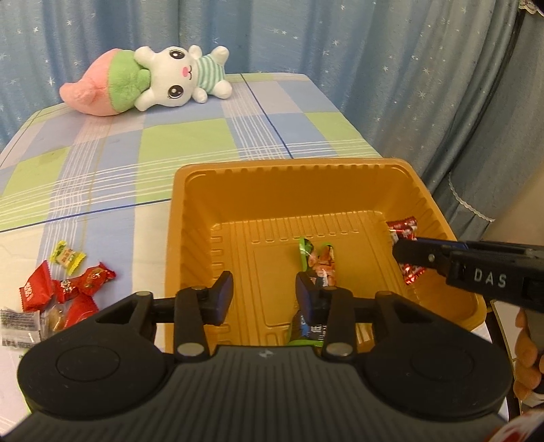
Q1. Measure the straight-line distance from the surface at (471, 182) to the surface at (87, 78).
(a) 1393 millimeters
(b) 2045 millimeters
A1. a

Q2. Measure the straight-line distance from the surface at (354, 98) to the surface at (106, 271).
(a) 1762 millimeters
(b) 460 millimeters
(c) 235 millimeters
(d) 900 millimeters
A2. d

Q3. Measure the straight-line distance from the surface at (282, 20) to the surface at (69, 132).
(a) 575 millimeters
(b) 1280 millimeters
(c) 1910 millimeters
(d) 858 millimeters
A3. a

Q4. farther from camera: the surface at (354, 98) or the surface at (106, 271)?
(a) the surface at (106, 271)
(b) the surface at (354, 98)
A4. b

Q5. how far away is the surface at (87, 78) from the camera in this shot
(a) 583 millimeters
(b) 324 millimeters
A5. b

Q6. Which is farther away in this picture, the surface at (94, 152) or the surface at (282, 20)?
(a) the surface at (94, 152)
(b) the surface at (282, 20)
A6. b

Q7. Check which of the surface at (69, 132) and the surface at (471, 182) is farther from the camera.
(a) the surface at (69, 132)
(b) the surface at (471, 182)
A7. b

